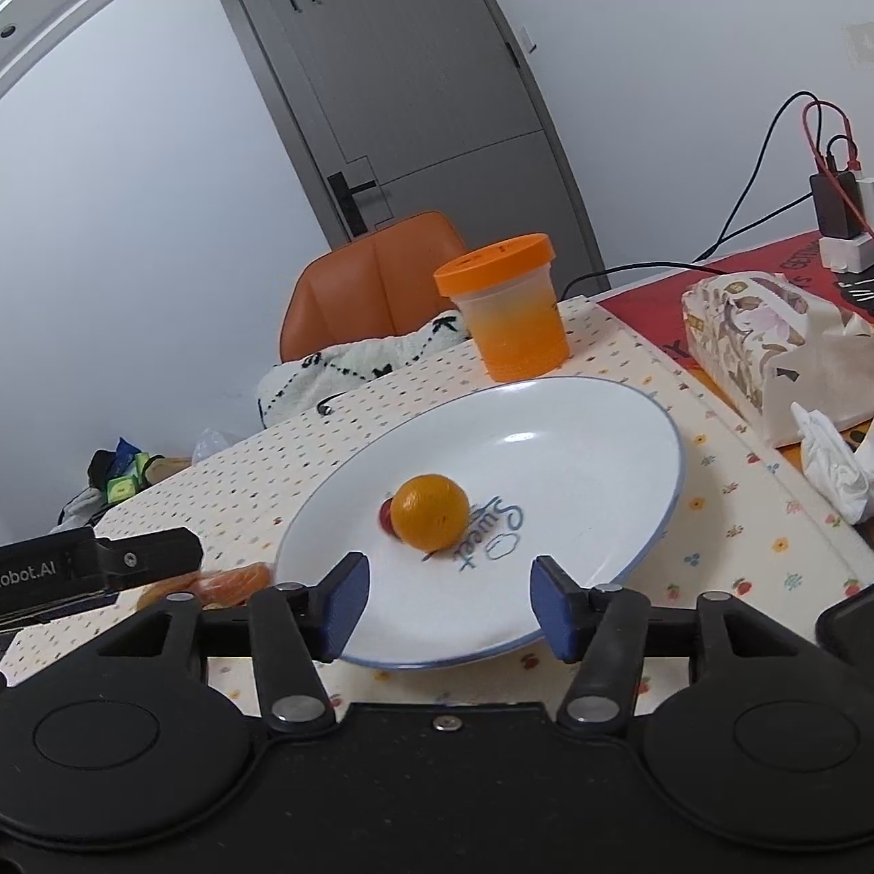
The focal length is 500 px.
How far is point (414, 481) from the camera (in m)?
0.256
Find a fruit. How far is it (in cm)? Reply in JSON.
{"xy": [431, 508], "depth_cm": 24.7}
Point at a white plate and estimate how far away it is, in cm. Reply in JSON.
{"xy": [569, 465], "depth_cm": 26.7}
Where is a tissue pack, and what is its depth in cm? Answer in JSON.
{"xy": [778, 347], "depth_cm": 20.2}
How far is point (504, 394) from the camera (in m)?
0.316
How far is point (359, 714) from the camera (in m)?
0.056
